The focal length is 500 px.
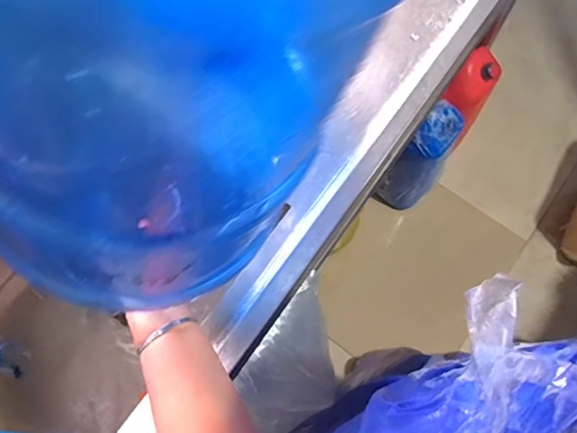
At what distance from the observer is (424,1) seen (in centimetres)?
71.3

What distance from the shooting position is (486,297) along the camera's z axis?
35.6 cm

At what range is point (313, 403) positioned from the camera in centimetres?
99.6

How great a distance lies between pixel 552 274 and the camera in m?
1.443

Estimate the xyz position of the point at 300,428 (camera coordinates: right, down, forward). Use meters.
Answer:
(0.027, 0.451, 1.041)

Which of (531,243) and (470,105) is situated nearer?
(470,105)

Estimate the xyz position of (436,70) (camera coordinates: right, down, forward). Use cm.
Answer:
(19.7, -19.3, 65.5)

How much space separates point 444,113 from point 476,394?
96.2 centimetres

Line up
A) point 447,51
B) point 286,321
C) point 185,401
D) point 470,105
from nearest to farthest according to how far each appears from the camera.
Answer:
point 185,401
point 447,51
point 286,321
point 470,105

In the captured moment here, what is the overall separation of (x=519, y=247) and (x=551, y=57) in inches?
28.03

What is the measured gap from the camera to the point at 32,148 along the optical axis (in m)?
0.401

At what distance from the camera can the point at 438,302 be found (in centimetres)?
164.9

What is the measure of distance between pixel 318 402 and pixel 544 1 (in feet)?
5.142

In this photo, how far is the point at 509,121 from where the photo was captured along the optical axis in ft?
5.426

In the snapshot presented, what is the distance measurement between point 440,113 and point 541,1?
0.912 metres

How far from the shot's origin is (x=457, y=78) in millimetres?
1226

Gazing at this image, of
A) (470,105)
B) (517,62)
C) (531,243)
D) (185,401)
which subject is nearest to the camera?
(185,401)

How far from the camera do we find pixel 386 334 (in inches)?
66.59

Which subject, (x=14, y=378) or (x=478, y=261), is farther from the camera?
(x=478, y=261)

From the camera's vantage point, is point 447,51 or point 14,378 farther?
point 14,378

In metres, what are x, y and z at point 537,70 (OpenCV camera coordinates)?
(0.871, -0.508, 1.705)

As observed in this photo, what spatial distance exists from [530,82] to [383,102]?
130.6 cm

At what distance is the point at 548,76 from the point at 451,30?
125.6 centimetres
